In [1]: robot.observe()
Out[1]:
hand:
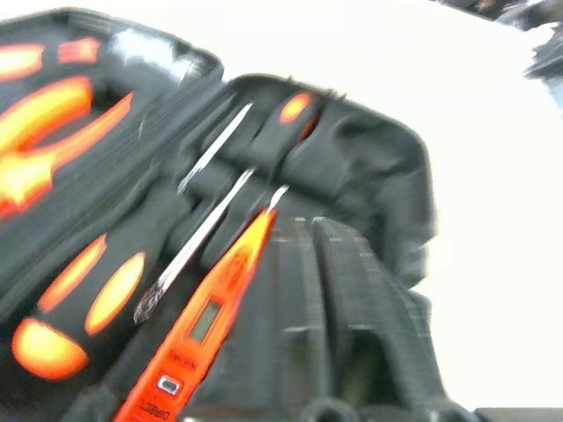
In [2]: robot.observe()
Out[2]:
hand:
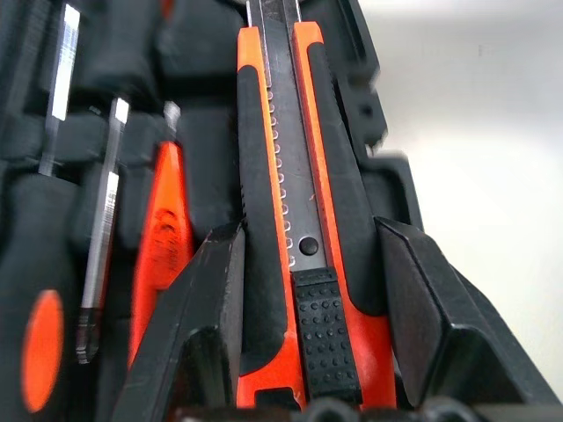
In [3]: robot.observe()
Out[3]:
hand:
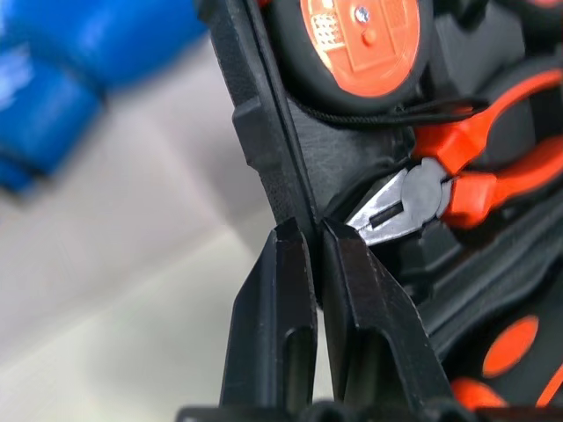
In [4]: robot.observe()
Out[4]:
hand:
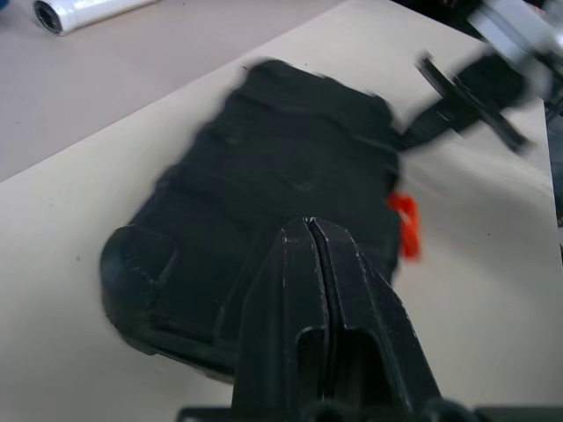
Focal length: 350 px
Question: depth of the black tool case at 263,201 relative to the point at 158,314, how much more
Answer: about 3.6 centimeters

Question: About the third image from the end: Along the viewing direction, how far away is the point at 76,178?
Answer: about 10.1 centimeters

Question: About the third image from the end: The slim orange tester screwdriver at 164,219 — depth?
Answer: about 9.5 centimeters

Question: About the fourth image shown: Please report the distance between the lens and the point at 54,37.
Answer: about 28.5 centimeters

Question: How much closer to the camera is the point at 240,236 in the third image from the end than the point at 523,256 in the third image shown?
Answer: 3.7 centimeters

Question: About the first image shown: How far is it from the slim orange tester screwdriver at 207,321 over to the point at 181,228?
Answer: about 4.4 centimeters

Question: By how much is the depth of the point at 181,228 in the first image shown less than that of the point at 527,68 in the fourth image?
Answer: 8.2 centimeters

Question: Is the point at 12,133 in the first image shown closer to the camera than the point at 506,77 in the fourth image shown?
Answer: yes

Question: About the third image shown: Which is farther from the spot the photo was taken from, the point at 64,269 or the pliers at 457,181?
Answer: the point at 64,269

